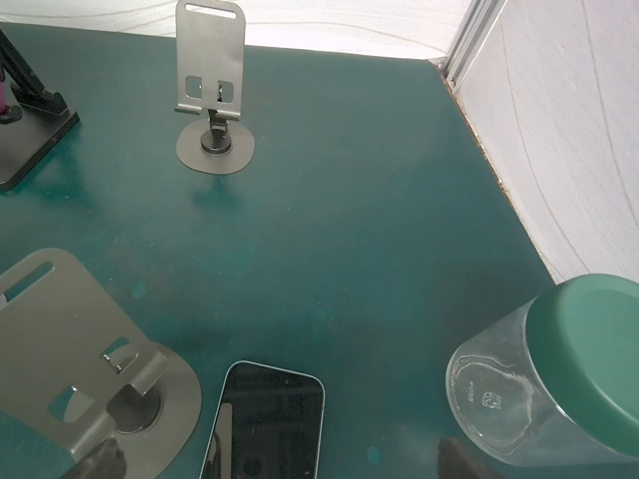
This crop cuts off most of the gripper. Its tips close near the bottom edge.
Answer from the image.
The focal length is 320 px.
Sideways distance, fingertips to the flat phone at (254,472)? (in mm)

Left by 14 mm

To grab the green-lidded jar at (579,374), do I steer left or right?

Right

If the gripper moves 100 mm in the direction it points, is it still short of the green-lidded jar at (579,374), or not? (yes/no)

No

In the wrist-mounted camera's frame, is an up or a down shift needed to point at the flat phone at (254,472)?

Down

How far does the arm still need to advance before the fingertips are even with the flat phone at (254,472)? (in mm)

67 mm

